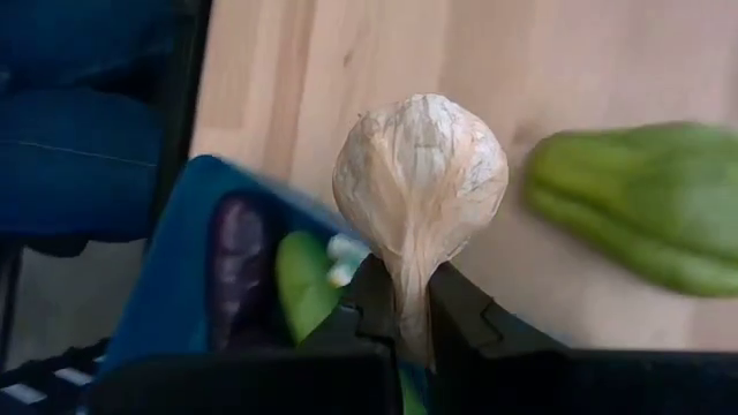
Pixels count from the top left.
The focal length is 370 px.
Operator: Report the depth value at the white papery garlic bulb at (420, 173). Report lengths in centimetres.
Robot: 9.6 cm or so.
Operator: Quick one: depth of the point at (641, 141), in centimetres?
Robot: Close to 16.2 cm.
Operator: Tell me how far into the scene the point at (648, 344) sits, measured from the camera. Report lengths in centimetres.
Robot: Depth: 19.5 cm.
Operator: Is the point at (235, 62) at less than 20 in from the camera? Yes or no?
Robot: Yes
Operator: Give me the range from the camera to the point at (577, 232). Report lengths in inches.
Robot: It's 6.9 in away.
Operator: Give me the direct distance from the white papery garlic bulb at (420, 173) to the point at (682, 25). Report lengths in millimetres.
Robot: Looks like 199 mm.
